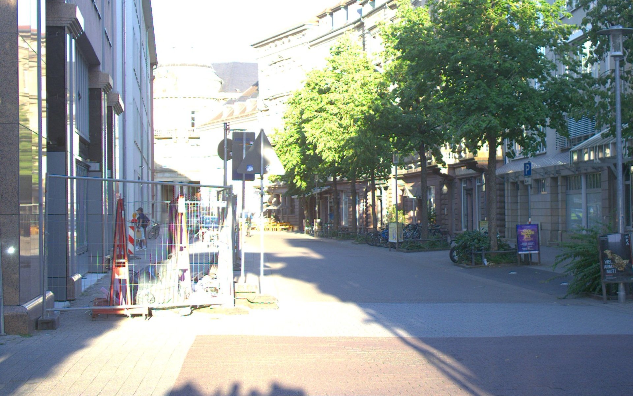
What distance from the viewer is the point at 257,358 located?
475 inches

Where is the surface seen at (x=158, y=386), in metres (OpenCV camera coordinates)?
(-1.45, 1.78, 10.49)

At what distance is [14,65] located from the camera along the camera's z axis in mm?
14492

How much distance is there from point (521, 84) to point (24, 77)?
21845mm

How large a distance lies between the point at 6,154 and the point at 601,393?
8269 mm

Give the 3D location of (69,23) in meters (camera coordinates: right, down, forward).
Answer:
(-4.57, -3.15, 21.09)

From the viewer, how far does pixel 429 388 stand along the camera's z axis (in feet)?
33.4

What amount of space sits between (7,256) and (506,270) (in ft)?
68.2

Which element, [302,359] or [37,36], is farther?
[37,36]

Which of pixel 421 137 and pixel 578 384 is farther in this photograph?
pixel 421 137

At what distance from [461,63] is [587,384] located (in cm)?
2846

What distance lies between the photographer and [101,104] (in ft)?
103

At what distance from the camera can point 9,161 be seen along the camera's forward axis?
14455 millimetres

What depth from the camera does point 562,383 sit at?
1042 cm

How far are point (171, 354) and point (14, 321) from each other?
9.91ft

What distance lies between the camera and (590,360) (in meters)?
12.0

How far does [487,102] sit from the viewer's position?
33.6 meters

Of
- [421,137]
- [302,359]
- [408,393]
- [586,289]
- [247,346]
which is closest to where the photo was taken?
[408,393]

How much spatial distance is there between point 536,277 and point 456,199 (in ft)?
127

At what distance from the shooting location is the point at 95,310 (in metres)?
17.9

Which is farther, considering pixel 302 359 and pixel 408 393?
pixel 302 359

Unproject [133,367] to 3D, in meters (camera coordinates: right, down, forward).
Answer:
(-1.84, 1.75, 11.52)

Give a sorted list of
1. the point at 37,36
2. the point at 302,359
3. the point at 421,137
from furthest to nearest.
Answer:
the point at 421,137, the point at 37,36, the point at 302,359
